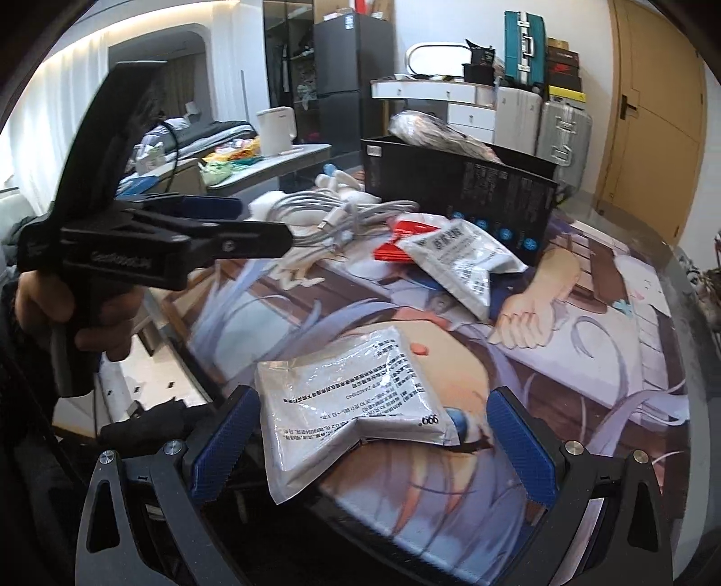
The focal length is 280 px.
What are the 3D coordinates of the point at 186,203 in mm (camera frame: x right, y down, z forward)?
(-147, -86, 168)

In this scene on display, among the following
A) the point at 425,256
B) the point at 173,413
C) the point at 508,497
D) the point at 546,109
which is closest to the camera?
the point at 508,497

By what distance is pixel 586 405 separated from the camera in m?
0.108

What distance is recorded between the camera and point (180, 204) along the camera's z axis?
0.163 meters

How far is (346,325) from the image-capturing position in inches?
6.07

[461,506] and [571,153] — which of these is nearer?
[461,506]

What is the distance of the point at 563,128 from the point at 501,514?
1939 mm

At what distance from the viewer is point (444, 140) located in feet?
0.648

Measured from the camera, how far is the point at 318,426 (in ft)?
0.332

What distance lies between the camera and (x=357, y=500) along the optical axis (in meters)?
0.088

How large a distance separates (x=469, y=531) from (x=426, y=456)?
38mm

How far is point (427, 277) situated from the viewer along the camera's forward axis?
0.607ft

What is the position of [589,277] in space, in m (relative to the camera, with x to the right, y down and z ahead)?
(0.190, -0.030, 0.189)

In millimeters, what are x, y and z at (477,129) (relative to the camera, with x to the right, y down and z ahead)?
(710, -1256, 1499)

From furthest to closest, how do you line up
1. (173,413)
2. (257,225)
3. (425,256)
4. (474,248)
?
(173,413)
(474,248)
(425,256)
(257,225)

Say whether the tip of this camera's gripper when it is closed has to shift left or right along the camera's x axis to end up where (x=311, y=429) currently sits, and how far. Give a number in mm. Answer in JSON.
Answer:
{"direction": "left", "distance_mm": 26}

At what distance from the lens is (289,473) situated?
8.7cm

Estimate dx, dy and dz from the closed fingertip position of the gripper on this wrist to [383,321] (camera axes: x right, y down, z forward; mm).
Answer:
(4, -31, 27)

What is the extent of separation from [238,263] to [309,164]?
0.994 metres

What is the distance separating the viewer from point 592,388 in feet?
0.377

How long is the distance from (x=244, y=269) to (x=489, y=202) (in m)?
0.198

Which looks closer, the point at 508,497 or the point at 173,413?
the point at 508,497

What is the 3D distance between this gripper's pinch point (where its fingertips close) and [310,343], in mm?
43

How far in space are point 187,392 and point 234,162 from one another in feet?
2.946

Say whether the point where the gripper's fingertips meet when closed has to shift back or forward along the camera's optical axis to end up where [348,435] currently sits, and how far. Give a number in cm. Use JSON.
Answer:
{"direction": "back", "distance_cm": 3.0}

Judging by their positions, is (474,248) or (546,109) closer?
(474,248)

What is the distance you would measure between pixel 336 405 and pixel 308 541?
59 millimetres
